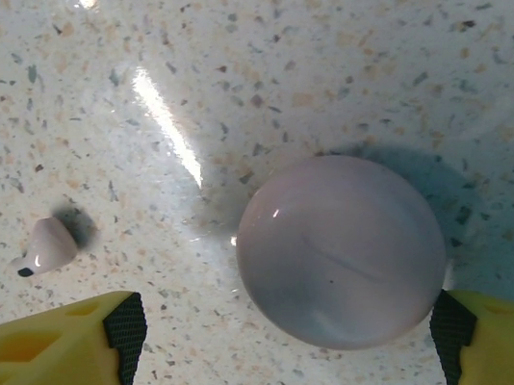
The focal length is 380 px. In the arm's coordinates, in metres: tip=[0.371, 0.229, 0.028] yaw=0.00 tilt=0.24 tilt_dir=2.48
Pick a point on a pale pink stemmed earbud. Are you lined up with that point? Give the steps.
Pale pink stemmed earbud: at (51, 244)
Going straight down, the gripper lands at: (287, 309)
Error right in the image ≈ -0.073 m
Error up in the image ≈ 0.006 m
Image right, in the arm's axes = (cos(yaw), sin(yaw)) = (cos(0.00), sin(0.00)) = (1.000, 0.000)
Image up, in the arm's axes = (-sin(yaw), cos(yaw)) = (0.000, 1.000)
Move = error right * image right + error up * image up = -0.073 * (1.000, 0.000) + 0.006 * (0.000, 1.000) = (-0.073, 0.006) m
New position = tip + move = (0.371, 0.229) + (-0.073, 0.006) = (0.298, 0.235) m
Length of the move = sqrt((-0.073)^2 + 0.006^2) = 0.073 m
Lined up (within 0.02 m)? 0.073 >= 0.02, so no
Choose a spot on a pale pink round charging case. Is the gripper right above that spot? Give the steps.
Pale pink round charging case: at (343, 250)
Going straight down, the gripper lands at: (287, 309)
Error right in the image ≈ 0.013 m
Error up in the image ≈ 0.018 m
Image right, in the arm's axes = (cos(yaw), sin(yaw)) = (cos(0.00), sin(0.00)) = (1.000, 0.000)
Image up, in the arm's axes = (-sin(yaw), cos(yaw)) = (0.000, 1.000)
Move = error right * image right + error up * image up = 0.013 * (1.000, 0.000) + 0.018 * (0.000, 1.000) = (0.013, 0.018) m
New position = tip + move = (0.371, 0.229) + (0.013, 0.018) = (0.384, 0.247) m
Length of the move = sqrt(0.013^2 + 0.018^2) = 0.022 m
Lined up (within 0.02 m)? 0.022 >= 0.02, so no
